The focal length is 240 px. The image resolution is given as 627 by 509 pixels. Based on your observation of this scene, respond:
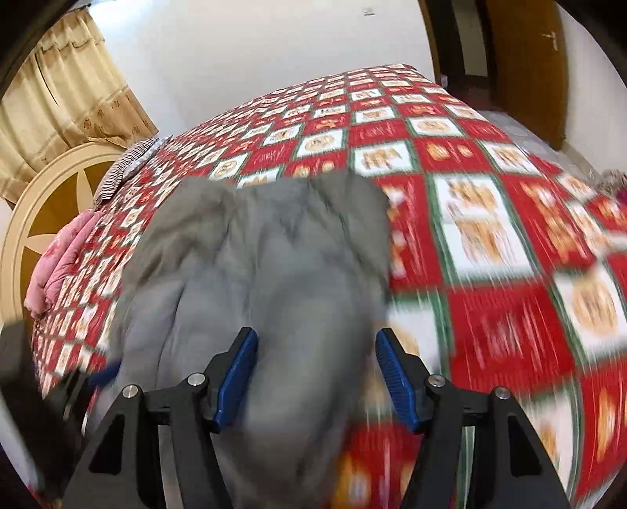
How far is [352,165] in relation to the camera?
295mm

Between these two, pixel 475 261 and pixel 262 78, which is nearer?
pixel 475 261

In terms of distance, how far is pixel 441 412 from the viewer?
0.184 ft

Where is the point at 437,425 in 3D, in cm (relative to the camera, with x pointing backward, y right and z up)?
(-5.2, 3.5, -4.5)

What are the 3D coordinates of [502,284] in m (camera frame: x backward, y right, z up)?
(-0.143, 0.142, -0.012)

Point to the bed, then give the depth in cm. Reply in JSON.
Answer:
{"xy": [490, 243], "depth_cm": 16.6}

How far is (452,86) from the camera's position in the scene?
79.65 inches

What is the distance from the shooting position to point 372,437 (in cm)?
11.8

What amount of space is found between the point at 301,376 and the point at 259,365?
2.2 centimetres

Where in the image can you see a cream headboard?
(51, 204)

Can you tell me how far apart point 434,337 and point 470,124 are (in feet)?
1.236

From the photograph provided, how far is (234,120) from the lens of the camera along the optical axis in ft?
2.586

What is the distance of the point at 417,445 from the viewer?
10.5 cm

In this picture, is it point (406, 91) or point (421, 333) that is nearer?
point (421, 333)

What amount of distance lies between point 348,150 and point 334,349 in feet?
0.986

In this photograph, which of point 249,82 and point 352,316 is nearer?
point 352,316

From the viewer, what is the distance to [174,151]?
0.863 meters

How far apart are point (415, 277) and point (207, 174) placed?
45.5cm

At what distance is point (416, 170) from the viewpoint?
0.250m

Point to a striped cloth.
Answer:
[116, 171]

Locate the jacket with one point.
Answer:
(255, 266)
